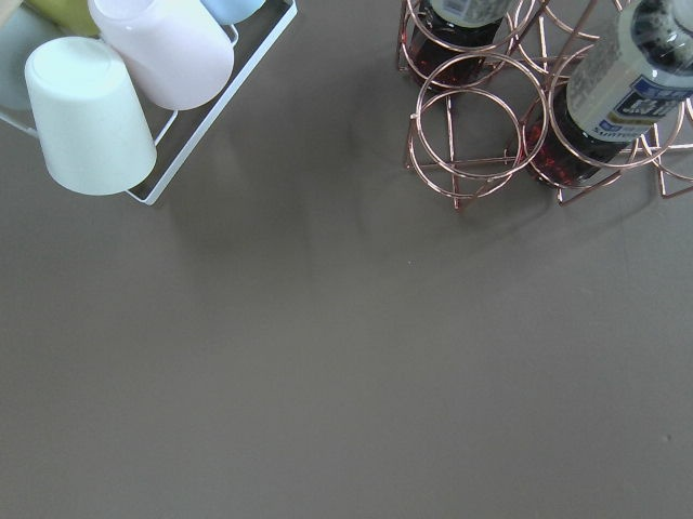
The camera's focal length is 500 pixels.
Estimate the camera's range to the point at 105,25.
Answer: ~30.1 centimetres
Estimate the camera's range to the point at 99,109.
Answer: ~31.2 centimetres
How far away does the point at 429,262 sit from the point where this was shot?
Answer: ~43.7 centimetres
